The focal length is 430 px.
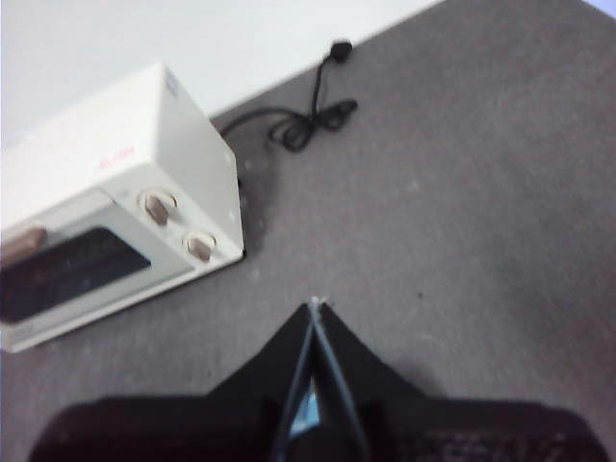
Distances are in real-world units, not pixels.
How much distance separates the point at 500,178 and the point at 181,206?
1.136 ft

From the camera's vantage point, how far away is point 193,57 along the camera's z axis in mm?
753

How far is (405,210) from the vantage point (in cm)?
50.6

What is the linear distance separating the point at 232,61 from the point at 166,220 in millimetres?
418

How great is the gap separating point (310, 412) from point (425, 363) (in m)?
0.130

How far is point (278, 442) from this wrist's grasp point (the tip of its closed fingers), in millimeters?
61

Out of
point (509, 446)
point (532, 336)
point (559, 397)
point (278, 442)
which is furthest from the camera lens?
point (532, 336)

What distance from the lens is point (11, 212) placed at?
444 millimetres

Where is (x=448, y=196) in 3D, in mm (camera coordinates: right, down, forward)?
(150, -37, 493)

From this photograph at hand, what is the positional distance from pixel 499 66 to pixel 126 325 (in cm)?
60.9

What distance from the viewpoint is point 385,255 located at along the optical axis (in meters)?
0.479

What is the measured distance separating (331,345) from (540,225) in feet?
1.283

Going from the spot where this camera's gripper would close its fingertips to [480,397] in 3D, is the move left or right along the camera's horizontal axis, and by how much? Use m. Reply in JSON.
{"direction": "right", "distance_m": 0.134}

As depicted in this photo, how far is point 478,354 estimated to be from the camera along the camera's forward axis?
37.5cm

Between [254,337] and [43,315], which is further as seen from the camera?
[43,315]

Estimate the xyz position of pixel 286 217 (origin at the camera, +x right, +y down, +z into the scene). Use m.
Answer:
(-0.040, -0.017, 0.584)

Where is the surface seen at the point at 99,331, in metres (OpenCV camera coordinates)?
(-0.296, 0.140, 0.597)

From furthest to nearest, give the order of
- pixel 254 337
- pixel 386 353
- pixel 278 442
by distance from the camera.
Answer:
pixel 254 337, pixel 386 353, pixel 278 442

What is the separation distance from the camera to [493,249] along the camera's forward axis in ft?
1.413

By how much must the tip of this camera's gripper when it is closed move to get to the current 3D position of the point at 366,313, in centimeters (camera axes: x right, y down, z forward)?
(5.2, 6.0, 31.1)

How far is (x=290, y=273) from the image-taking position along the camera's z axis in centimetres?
52.1

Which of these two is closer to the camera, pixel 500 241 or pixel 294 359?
pixel 294 359

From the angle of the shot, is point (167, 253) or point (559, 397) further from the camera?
point (167, 253)

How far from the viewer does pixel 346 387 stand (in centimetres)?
8.3

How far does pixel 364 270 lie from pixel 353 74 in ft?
1.303

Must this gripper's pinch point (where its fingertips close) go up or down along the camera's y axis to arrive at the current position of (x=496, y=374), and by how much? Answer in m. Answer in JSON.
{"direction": "down", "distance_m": 0.094}

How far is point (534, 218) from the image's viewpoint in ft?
1.421
